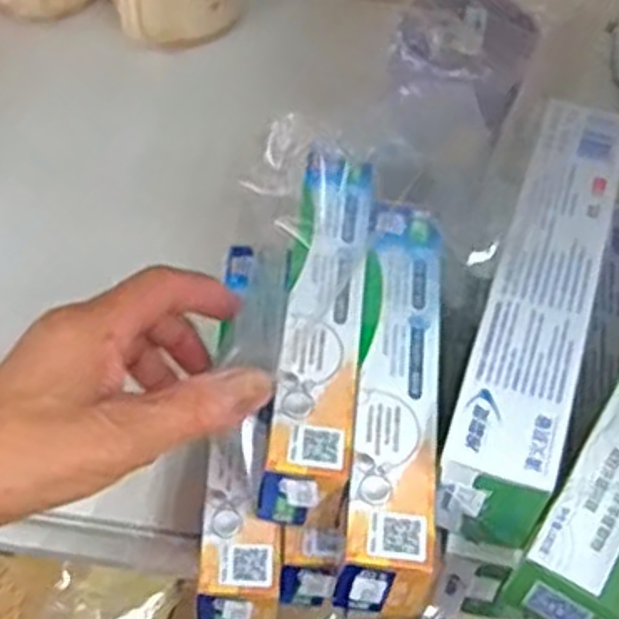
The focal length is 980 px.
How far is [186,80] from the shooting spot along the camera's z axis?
66.0 cm

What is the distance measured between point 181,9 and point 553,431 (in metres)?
0.400

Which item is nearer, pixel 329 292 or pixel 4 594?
pixel 329 292

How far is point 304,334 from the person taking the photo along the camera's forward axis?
0.419m

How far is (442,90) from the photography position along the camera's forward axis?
0.481 meters

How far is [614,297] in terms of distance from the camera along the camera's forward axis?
495 millimetres

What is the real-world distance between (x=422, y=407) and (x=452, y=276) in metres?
0.073

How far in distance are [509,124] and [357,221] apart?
92 mm

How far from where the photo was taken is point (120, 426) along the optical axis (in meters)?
0.345

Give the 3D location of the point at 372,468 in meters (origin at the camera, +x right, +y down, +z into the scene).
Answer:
(0.025, 0.062, 0.382)

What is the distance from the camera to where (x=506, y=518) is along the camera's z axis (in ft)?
1.322

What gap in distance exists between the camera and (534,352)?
0.404 metres

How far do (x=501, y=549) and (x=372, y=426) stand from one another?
76 millimetres

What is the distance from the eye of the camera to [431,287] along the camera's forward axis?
0.440 m

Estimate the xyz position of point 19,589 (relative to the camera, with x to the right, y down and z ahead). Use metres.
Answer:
(-0.229, 0.222, 0.767)

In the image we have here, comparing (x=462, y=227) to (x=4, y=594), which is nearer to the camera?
(x=462, y=227)

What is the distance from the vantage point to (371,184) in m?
0.474

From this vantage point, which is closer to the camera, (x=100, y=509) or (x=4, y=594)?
(x=100, y=509)

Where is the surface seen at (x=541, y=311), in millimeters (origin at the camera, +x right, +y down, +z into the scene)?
(100, 1, 419)

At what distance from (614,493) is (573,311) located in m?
0.085

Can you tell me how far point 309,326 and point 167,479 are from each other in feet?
0.375
